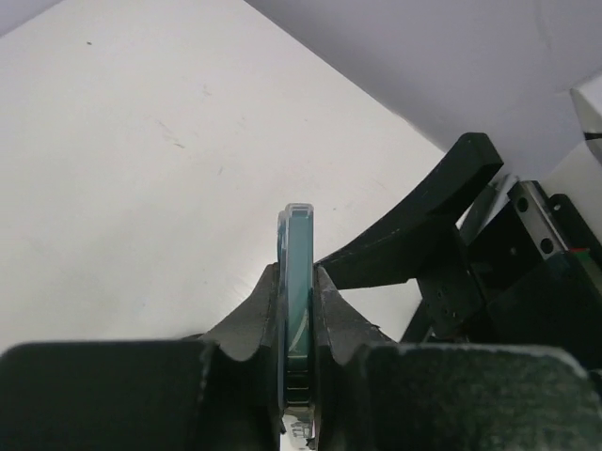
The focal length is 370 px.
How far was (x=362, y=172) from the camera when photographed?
1.922 feet

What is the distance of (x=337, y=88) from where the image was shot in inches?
24.67

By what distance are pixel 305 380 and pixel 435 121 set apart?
2.137 ft

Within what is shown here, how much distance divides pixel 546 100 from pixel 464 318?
0.500 m

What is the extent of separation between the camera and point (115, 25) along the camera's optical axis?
556mm

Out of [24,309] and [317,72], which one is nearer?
[24,309]

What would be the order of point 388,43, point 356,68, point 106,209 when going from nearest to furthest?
1. point 106,209
2. point 388,43
3. point 356,68

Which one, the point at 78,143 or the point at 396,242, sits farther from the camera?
the point at 78,143

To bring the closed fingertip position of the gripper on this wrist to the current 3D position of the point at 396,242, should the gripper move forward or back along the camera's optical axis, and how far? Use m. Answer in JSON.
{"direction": "forward", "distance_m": 0.036}

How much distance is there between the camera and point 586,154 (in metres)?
0.134

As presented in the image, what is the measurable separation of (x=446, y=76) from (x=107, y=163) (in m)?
0.527

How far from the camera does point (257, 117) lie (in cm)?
56.9

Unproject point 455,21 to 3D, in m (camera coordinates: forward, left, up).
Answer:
(0.520, -0.217, 0.299)

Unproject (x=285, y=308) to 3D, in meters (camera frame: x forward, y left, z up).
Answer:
(0.102, 0.005, -0.021)

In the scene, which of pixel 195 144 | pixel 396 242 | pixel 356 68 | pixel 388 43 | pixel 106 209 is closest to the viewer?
pixel 396 242

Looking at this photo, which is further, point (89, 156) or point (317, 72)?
point (317, 72)

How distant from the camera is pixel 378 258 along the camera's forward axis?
19.5 centimetres

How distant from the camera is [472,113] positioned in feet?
2.012

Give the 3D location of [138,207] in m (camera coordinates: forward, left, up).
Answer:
(0.482, 0.216, 0.032)

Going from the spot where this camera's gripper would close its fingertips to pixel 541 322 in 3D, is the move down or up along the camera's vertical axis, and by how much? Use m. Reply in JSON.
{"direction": "down", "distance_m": 0.018}

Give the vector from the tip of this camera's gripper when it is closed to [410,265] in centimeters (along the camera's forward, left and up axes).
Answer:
(6.1, -6.3, -0.2)

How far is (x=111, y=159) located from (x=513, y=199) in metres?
0.489

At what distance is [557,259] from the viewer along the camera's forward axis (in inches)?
5.23

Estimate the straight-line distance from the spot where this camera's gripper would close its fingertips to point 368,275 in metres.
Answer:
0.071

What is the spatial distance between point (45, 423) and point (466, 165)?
16.2cm

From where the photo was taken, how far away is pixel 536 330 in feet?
0.469

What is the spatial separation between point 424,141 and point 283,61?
0.908ft
